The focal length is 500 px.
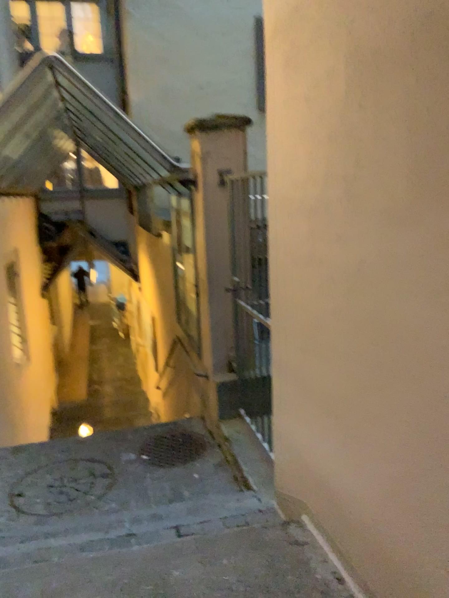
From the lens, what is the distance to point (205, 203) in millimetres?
3596

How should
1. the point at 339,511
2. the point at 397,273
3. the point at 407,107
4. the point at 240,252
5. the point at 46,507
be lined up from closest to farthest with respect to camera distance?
the point at 407,107, the point at 397,273, the point at 339,511, the point at 46,507, the point at 240,252

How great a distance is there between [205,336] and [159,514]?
1395 millimetres

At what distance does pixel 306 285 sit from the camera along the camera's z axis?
6.15 ft

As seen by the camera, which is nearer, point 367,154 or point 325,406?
point 367,154

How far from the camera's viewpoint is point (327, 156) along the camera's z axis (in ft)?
5.25

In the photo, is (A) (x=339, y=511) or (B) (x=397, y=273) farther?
(A) (x=339, y=511)

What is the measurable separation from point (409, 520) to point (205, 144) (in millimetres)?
2828

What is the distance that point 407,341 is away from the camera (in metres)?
1.22

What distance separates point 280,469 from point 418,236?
155 cm

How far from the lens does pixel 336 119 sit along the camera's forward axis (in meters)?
1.52

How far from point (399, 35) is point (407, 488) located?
3.69 ft

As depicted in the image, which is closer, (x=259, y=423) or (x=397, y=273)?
(x=397, y=273)

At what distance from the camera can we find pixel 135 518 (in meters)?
2.56

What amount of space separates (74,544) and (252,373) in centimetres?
152

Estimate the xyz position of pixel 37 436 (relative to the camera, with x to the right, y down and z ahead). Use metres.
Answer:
(-1.49, 1.16, 4.00)

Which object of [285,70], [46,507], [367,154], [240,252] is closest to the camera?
[367,154]

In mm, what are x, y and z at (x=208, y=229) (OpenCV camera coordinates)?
(-111, -459, 3600)

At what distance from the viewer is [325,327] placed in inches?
68.3

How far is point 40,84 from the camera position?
349cm

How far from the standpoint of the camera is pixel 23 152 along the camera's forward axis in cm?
399

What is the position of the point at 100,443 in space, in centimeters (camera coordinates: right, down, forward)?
(-95, 117, 384)

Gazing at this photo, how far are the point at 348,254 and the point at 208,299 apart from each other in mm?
2171
